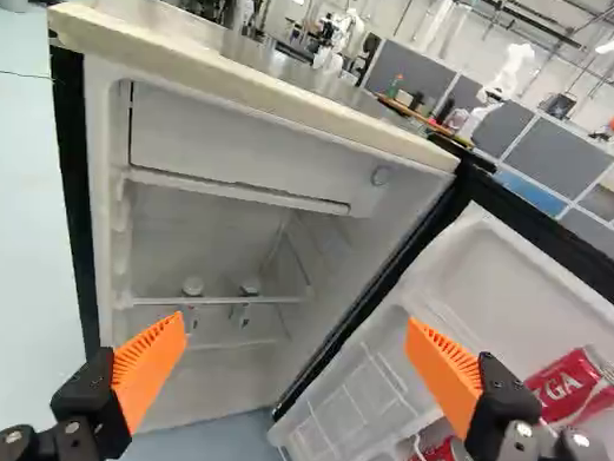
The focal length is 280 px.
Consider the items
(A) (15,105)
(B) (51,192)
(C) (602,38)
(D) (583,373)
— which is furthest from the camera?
(C) (602,38)

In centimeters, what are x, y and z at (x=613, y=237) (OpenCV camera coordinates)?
(320.2, 7.7, 295.3)

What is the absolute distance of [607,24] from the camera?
217.61 inches

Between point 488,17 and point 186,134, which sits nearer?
point 186,134

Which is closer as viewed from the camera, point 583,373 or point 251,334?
point 583,373

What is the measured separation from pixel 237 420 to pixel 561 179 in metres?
3.757

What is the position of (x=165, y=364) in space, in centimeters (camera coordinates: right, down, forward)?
(-7.7, 7.4, 14.4)

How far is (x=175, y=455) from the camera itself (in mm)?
596

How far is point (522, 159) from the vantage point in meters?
3.057

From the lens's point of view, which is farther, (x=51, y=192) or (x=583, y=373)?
(x=51, y=192)

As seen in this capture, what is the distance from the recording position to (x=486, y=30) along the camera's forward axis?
22.253 feet

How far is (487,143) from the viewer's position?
10.229 ft

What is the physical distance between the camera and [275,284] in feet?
2.619

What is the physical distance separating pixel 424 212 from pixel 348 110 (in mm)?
204

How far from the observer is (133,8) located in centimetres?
30.1

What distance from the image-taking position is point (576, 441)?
9.2 centimetres

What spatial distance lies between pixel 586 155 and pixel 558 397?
3.707 m

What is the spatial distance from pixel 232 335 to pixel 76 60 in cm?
62.2

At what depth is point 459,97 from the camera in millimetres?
2961

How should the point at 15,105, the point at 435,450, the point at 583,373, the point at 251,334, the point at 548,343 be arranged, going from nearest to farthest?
the point at 583,373 < the point at 548,343 < the point at 435,450 < the point at 251,334 < the point at 15,105

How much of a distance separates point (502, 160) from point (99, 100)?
3.694 metres

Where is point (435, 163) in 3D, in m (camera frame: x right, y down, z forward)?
(0.168, -0.086, 0.384)

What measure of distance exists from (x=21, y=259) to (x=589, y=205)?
437.0 cm
